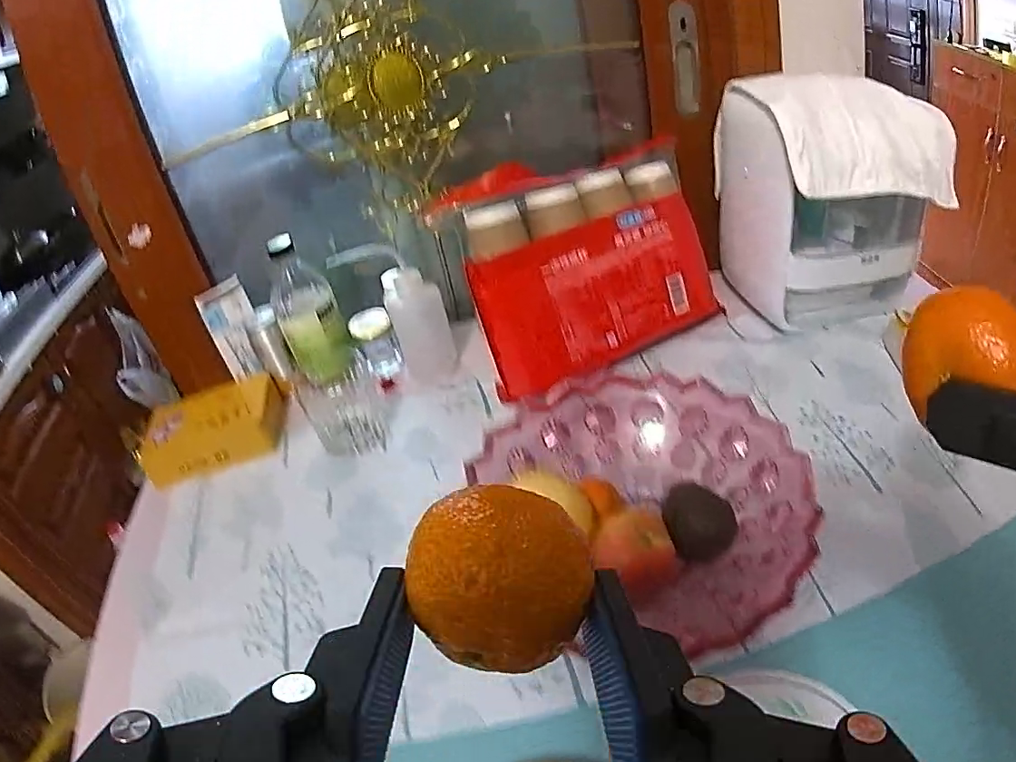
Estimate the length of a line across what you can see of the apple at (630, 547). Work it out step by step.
Real span ≈ 6.5 cm
Edge pixels: (615, 513), (652, 594)
Span in pixels = sqrt((652 - 615)^2 + (594 - 513)^2) = 89 px
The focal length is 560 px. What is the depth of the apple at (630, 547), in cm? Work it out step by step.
Depth = focal length * real span / span in pixels = 560 * 6.5 / 89 = 40.9 cm
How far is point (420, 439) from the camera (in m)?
0.591
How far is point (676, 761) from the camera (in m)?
0.067
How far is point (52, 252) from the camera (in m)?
1.415
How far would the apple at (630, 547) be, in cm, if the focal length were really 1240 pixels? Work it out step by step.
Depth = focal length * real span / span in pixels = 1240 * 6.5 / 89 = 90.6 cm
